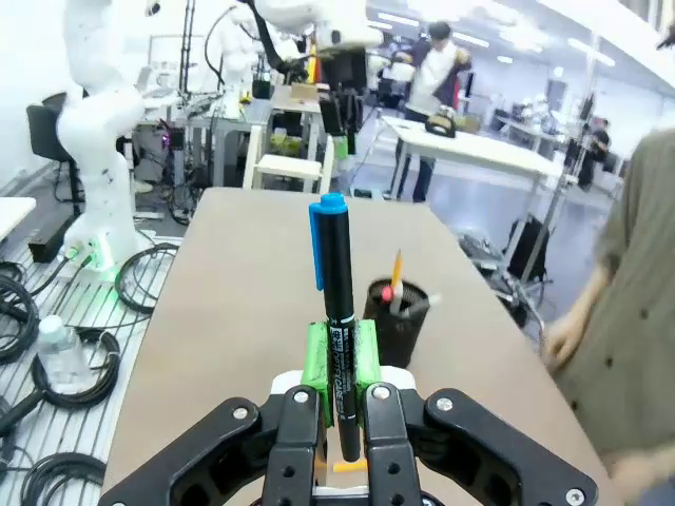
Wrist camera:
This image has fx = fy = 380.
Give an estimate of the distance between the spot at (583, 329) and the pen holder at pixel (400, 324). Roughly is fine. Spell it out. Four hundred twenty-five millimetres.
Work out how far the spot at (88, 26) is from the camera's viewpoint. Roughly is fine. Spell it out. Five hundred eleven millimetres.
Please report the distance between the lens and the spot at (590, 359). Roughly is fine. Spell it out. Five hundred fifty-four millimetres.
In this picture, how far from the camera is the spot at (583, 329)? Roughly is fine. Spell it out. Six hundred eight millimetres.
